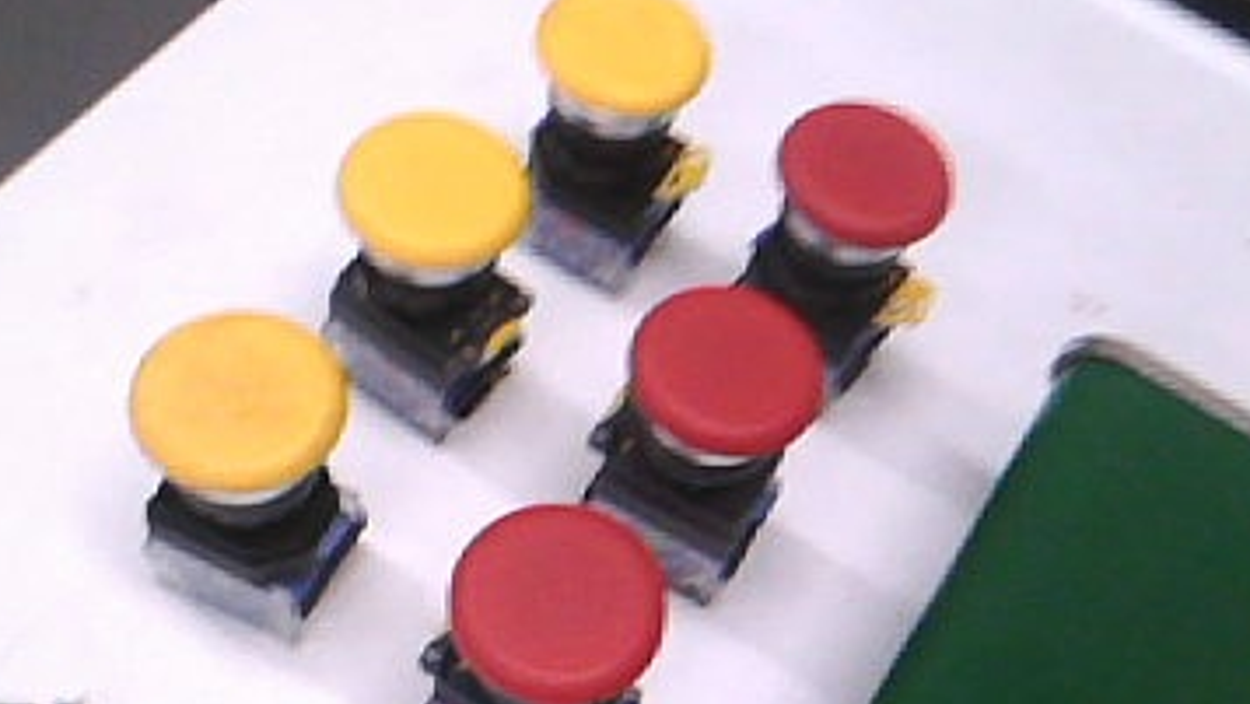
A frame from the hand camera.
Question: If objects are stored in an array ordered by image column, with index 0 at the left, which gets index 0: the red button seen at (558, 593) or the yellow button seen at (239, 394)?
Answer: the yellow button

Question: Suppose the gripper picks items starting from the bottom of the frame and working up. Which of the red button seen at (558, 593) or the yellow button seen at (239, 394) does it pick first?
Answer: the red button

